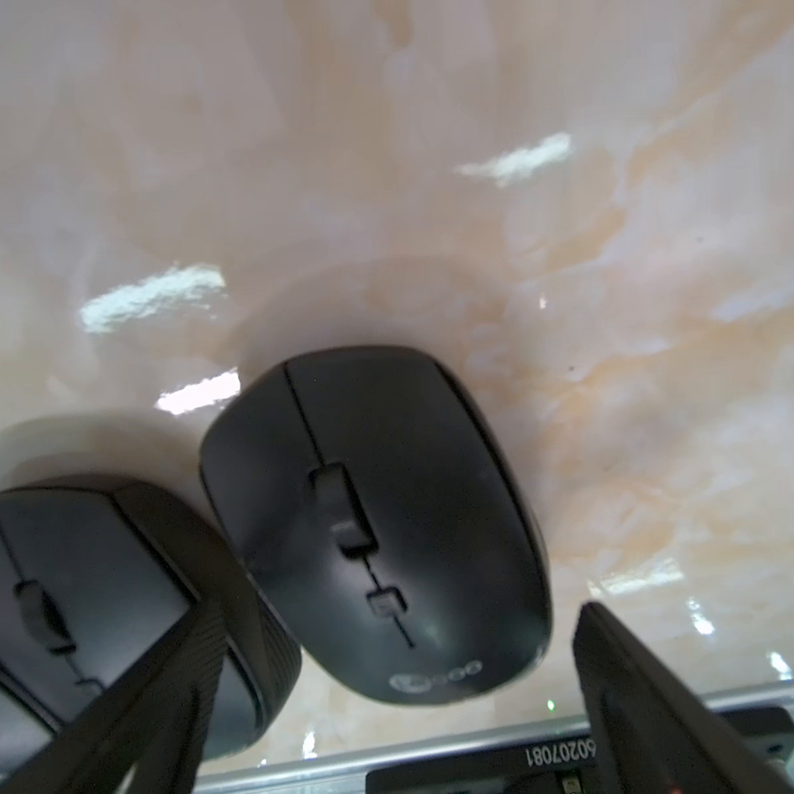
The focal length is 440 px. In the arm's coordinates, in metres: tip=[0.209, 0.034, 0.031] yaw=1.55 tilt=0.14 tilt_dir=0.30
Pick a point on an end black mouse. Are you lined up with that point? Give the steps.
End black mouse: pixel (370, 523)
Spot straight below the gripper: (402, 635)
Error right in the picture ≈ -0.006 m
Error up in the picture ≈ 0.035 m
Picture right, in the arm's axes = (cos(yaw), sin(yaw)) = (cos(1.55), sin(1.55)) = (0.021, 1.000)
Picture up, in the arm's axes = (-sin(yaw), cos(yaw)) = (-1.000, 0.021)
Move = error right × picture right + error up × picture up = -0.006 × (0.021, 1.000) + 0.035 × (-1.000, 0.021) = (-0.035, -0.005) m
Target = tip + move = (0.209, 0.034) + (-0.035, -0.005) = (0.174, 0.029) m
Length of the move = √((-0.035)² + (-0.005)²) = 0.035 m
Lined up (within 0.02 m)? 0.035 ≥ 0.02, so no
